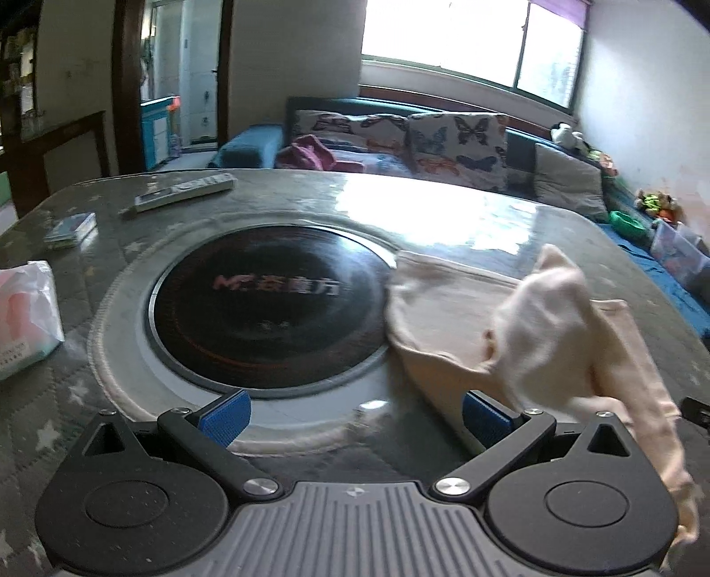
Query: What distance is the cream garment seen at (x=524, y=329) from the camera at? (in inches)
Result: 8.4 inches
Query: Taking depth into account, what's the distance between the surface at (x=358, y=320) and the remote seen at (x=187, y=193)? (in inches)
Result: 12.4 inches
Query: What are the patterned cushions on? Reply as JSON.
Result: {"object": "patterned cushions", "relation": "on", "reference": "sofa"}
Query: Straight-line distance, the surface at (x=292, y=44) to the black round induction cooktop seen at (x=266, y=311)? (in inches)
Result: 73.2 inches
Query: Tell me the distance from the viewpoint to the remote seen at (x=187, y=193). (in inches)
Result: 15.1 inches
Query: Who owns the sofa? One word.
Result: Unknown
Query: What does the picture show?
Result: A robot gripper faces a table with a round black panel, a crumpled cream cloth and a few small items, with a blue sofa and a bright window behind.
